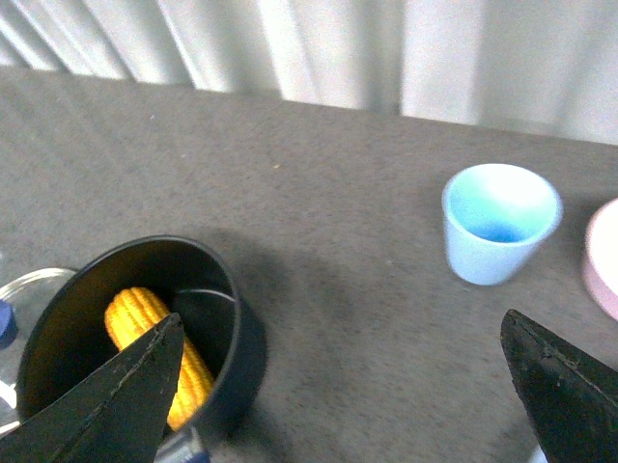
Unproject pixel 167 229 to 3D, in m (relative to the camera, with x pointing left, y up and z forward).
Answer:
(0.166, 0.008, 0.451)

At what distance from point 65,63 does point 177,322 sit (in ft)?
2.734

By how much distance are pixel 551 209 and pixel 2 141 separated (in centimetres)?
79.7

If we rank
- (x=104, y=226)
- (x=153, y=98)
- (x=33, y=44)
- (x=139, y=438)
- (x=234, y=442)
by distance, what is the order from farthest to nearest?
(x=33, y=44), (x=153, y=98), (x=104, y=226), (x=234, y=442), (x=139, y=438)

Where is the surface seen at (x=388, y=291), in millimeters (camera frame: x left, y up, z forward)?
(-72, -51, 349)

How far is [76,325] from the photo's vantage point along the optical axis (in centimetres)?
31.9

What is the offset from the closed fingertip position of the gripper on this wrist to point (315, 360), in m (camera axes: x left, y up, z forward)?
(0.003, -0.083, 0.225)

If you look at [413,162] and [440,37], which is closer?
[440,37]

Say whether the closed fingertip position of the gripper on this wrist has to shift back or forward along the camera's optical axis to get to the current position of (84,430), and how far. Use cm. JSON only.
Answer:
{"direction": "back", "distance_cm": 3.8}

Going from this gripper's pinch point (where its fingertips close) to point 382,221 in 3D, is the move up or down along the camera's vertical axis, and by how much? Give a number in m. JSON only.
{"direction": "up", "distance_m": 0.038}

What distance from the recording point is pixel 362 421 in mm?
291

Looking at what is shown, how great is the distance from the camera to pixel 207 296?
1.232 ft

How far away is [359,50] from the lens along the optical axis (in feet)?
1.482

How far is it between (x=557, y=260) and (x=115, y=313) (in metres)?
0.388

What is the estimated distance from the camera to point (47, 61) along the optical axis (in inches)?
29.04

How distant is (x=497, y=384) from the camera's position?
0.287 meters

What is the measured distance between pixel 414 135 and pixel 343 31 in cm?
14.5

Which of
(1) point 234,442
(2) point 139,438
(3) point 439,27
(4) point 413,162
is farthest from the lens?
(4) point 413,162

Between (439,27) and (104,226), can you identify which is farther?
(104,226)

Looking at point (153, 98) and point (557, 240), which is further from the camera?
point (153, 98)

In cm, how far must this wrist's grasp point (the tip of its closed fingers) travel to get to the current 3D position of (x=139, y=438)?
5.2

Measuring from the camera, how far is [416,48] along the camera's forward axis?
39.9 cm

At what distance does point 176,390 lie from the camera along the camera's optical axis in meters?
0.096

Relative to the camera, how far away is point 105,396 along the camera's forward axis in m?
0.069

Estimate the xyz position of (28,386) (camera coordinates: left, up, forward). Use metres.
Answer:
(0.204, -0.109, 0.276)

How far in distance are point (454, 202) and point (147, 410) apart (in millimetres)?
276

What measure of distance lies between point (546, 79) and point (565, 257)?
0.199 meters
